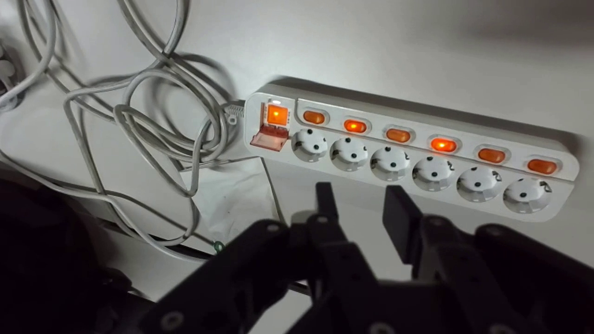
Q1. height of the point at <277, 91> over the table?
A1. 2.5 cm

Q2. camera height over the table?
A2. 35.4 cm

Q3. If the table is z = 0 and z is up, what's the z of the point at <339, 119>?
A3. 3.4 cm

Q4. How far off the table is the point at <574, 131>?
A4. 0.0 cm

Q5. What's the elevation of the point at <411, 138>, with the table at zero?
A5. 3.4 cm

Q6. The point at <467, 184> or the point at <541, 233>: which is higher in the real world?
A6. the point at <467, 184>

